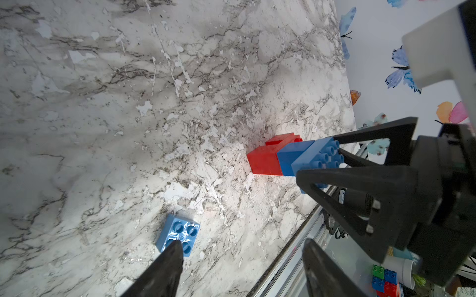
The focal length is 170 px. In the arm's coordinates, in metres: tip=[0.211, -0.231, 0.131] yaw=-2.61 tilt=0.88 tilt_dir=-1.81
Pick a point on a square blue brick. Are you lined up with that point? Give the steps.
Square blue brick: pixel (321, 156)
Going straight down, the gripper lands at: (170, 210)
Offset right in the picture ≈ 0.082 m
Offset up in the picture ≈ 0.051 m
Picture right, in the arm's axes = (cos(yaw), sin(yaw)) = (cos(-2.61), sin(-2.61)) = (-0.862, -0.507)
Picture up, in the arm's axes = (-sin(yaw), cos(yaw)) = (0.507, -0.862)
Move = offset right · picture right + offset up · picture up = 0.082 · (-0.862, -0.507) + 0.051 · (0.507, -0.862) = (-0.045, -0.086) m
New position = tip + move = (0.211, -0.231) + (-0.045, -0.086) = (0.166, -0.317) m
Distance to move = √((-0.045)² + (-0.086)²) = 0.097 m
Lined up (within 0.02 m)? 0.097 ≥ 0.02, so no
